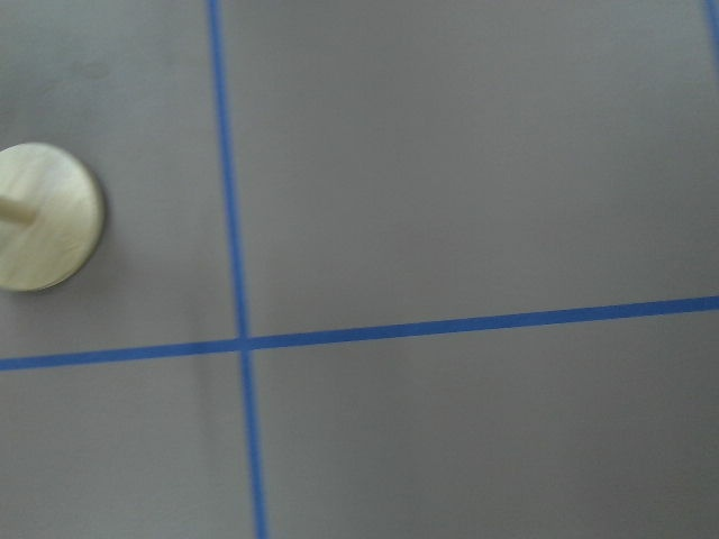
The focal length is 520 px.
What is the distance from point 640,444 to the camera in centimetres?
37.8

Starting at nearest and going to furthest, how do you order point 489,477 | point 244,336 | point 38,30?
point 489,477, point 244,336, point 38,30

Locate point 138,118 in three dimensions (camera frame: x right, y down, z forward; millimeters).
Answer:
(-191, -133, 450)

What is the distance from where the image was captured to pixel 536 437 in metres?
0.39

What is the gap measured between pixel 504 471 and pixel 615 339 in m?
0.13

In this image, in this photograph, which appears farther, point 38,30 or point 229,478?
point 38,30

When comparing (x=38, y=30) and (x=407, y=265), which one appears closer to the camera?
(x=407, y=265)

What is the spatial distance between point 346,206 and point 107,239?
8.12 inches

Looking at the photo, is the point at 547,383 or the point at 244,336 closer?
the point at 547,383

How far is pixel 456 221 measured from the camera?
0.41 metres

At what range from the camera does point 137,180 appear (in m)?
0.45

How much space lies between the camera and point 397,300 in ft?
1.34

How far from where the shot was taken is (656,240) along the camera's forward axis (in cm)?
39.0

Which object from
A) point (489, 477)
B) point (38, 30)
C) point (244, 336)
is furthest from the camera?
point (38, 30)

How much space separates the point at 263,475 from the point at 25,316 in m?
0.25

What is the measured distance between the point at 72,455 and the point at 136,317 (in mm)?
125

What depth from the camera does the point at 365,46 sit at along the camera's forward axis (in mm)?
432

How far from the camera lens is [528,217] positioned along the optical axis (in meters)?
0.40

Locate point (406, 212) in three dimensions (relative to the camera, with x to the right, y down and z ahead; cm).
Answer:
(3.7, -4.8, 41.5)

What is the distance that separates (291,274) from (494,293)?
0.16 metres

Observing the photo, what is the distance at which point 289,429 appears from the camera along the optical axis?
410mm

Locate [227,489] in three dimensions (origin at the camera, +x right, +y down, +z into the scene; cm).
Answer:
(-10.4, 17.0, 41.1)

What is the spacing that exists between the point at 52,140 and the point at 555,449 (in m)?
0.49
